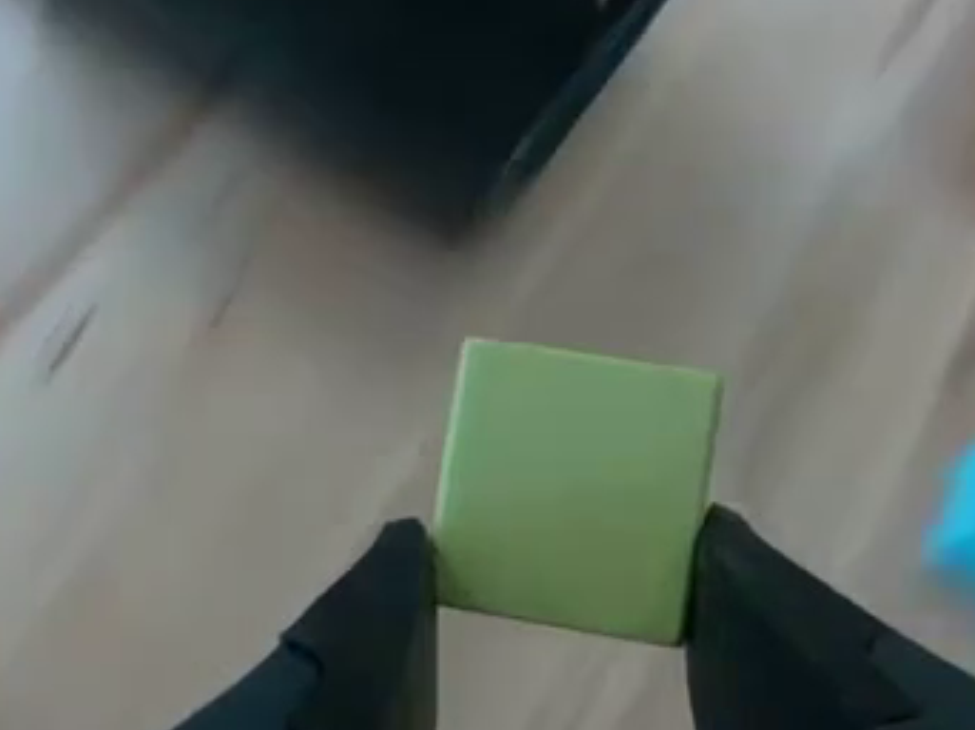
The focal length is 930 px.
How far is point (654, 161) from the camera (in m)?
0.226
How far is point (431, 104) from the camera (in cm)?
22.2
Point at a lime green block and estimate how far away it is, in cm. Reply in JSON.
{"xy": [577, 491], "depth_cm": 9.8}
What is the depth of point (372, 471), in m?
0.192
